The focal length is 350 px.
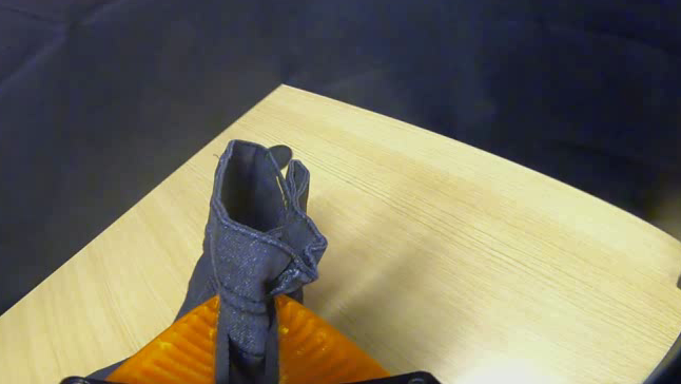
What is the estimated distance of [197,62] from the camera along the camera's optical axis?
1.494ft

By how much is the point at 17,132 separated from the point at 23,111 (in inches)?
1.52

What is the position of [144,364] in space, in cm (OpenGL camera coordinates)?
(-5.1, -6.0, -7.6)

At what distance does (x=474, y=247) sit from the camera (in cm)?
29.8

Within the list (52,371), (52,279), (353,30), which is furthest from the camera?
(353,30)

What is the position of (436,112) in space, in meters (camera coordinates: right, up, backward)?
(0.216, 0.183, -0.697)

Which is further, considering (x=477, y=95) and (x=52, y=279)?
(x=477, y=95)

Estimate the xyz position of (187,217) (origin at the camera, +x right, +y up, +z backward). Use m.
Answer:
(-0.209, -0.045, -0.434)

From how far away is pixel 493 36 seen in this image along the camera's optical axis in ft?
1.790

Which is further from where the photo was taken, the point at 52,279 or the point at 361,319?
the point at 52,279

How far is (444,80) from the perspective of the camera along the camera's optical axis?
0.643 m

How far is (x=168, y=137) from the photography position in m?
0.497

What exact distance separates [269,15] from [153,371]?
58.1cm

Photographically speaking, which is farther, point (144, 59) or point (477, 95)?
point (477, 95)

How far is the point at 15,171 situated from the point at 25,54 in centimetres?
20.6

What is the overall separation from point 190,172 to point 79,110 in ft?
0.681

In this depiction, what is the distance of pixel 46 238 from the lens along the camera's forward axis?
41.9 centimetres

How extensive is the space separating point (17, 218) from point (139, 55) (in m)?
0.371

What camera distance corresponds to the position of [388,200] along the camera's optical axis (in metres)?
0.363

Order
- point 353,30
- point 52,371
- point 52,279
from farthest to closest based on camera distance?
point 353,30, point 52,279, point 52,371

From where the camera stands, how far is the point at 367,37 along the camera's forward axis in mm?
602

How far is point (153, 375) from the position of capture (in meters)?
0.072

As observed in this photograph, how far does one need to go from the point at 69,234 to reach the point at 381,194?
521 millimetres
